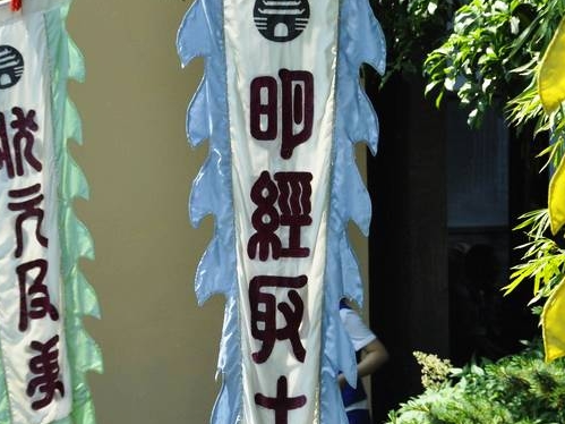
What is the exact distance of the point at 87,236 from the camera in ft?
41.9

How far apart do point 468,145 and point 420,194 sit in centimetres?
121

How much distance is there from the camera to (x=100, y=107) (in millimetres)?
18529

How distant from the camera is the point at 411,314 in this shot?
19006mm

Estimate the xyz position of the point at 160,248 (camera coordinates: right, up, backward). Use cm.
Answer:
(-77, -23, -1863)

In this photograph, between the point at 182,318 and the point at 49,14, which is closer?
the point at 49,14

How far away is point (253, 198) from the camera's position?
969 centimetres

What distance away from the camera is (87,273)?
60.4 feet

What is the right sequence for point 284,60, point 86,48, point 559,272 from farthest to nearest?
point 86,48, point 559,272, point 284,60

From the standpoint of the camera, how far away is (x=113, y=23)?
18.6 meters

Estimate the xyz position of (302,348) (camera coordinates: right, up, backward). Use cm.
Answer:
(7, -45, -973)

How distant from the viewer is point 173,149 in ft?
61.1

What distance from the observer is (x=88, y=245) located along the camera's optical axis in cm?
1280

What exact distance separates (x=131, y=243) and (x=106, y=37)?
1.30 meters

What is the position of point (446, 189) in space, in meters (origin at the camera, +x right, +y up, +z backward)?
(1.08, 0.14, -19.34)

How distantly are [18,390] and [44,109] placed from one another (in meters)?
1.22

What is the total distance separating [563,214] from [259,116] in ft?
10.1

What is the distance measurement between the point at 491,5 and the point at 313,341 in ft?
10.5

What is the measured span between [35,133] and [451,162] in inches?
306

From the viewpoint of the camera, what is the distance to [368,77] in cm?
1840

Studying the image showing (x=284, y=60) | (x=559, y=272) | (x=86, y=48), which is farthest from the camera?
(x=86, y=48)

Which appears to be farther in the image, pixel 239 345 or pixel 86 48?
pixel 86 48
